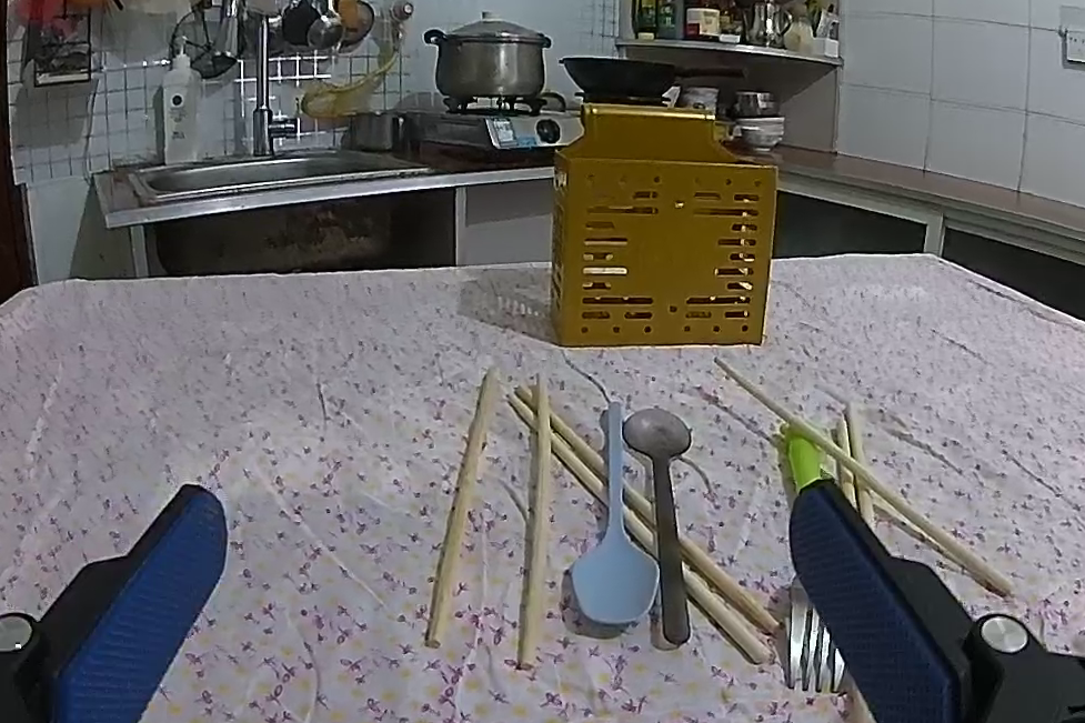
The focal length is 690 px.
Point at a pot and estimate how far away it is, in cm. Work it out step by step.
Pixel: (482, 60)
Edges: (438, 60), (543, 58)
Span in pixels = sqrt((543 - 438)**2 + (60 - 58)**2) = 105 px
Real span ~ 22.8 cm
Depth = focal length * real span / span in pixels = 690 * 22.8 / 105 = 149.8 cm
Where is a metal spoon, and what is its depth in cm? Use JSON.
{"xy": [655, 431], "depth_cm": 33.6}
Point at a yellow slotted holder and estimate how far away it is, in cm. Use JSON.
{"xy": [661, 220], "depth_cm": 44.6}
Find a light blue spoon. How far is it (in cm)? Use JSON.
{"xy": [618, 575], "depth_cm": 23.7}
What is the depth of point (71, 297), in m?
0.54
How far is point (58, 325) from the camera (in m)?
0.47
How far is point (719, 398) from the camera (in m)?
0.39
